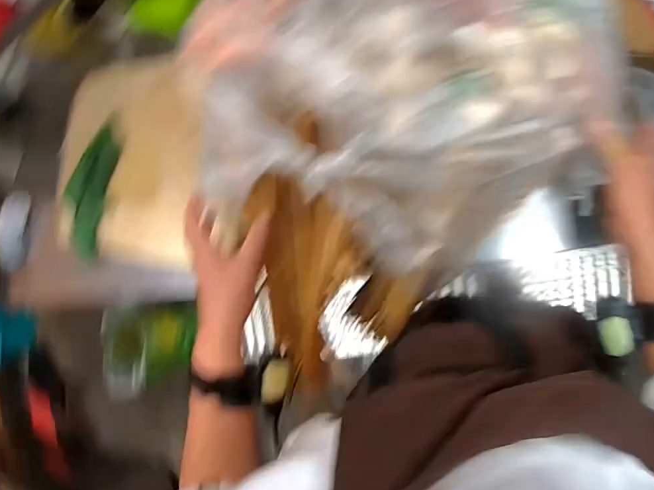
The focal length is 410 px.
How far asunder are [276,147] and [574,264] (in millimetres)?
1123

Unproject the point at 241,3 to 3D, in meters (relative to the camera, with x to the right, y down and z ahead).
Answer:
(-0.095, -0.231, 0.342)

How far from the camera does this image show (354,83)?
1.128ft

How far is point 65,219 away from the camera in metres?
0.707

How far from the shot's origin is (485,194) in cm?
38.9

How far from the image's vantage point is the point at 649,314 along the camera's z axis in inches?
10.85

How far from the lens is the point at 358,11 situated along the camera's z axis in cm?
32.7

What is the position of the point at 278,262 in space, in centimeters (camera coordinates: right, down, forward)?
(-5.2, 1.9, 43.9)

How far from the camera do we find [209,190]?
42.7 centimetres

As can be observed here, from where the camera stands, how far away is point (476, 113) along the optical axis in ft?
1.036

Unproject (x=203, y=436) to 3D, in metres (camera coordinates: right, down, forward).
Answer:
(-0.123, 0.175, 0.339)

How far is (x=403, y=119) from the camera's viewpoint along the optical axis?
13.34 inches

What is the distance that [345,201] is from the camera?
382 mm

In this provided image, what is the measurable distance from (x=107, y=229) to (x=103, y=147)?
14.9 cm
